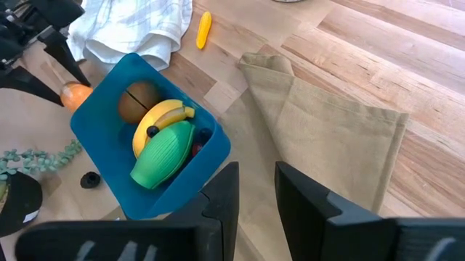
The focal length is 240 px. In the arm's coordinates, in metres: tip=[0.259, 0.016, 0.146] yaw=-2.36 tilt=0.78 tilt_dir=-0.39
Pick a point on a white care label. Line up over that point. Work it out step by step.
White care label: pixel (30, 217)
Where the gripper would land: (300, 195)
Error right in the picture ≈ -0.377 m
Error up in the picture ≈ -0.025 m
Picture right, in the arm's axes = (cos(yaw), sin(yaw)) = (cos(-2.36), sin(-2.36)) = (-0.710, -0.704)
Picture up, in the arm's axes = (-sin(yaw), cos(yaw)) = (0.704, -0.710)
Move = error right × picture right + error up × picture up = -0.377 × (-0.710, -0.704) + (-0.025) × (0.704, -0.710) = (0.250, 0.283) m
New position = tip + move = (0.259, 0.016) + (0.250, 0.283) = (0.509, 0.299) m
Length of the move = √(0.250² + 0.283²) = 0.378 m
Lined up before moving (within 0.02 m)? 0.378 ≥ 0.02, so no
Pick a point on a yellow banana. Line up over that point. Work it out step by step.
Yellow banana: pixel (168, 112)
Where the gripper would land: (300, 195)
Error right in the picture ≈ -0.147 m
Error up in the picture ≈ 0.101 m
Picture right, in the arm's axes = (cos(yaw), sin(yaw)) = (cos(-2.36), sin(-2.36)) = (-0.710, -0.704)
Picture up, in the arm's axes = (-sin(yaw), cos(yaw)) = (0.704, -0.710)
Move = error right × picture right + error up × picture up = -0.147 × (-0.710, -0.704) + 0.101 × (0.704, -0.710) = (0.175, 0.032) m
New position = tip + move = (0.259, 0.016) + (0.175, 0.032) = (0.434, 0.048) m
Length of the move = √(0.175² + 0.032²) = 0.178 m
Lined up before moving (within 0.02 m)? 0.178 ≥ 0.02, so no
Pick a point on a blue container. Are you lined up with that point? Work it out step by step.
Blue container: pixel (104, 133)
Where the gripper would land: (300, 195)
Error right in the picture ≈ -0.253 m
Error up in the picture ≈ 0.086 m
Picture right, in the arm's axes = (cos(yaw), sin(yaw)) = (cos(-2.36), sin(-2.36)) = (-0.710, -0.704)
Picture up, in the arm's axes = (-sin(yaw), cos(yaw)) = (0.704, -0.710)
Move = error right × picture right + error up × picture up = -0.253 × (-0.710, -0.704) + 0.086 × (0.704, -0.710) = (0.240, 0.117) m
New position = tip + move = (0.259, 0.016) + (0.240, 0.117) = (0.499, 0.133) m
Length of the move = √(0.240² + 0.117²) = 0.267 m
Lined up (within 0.02 m)? 0.267 ≥ 0.02, so no
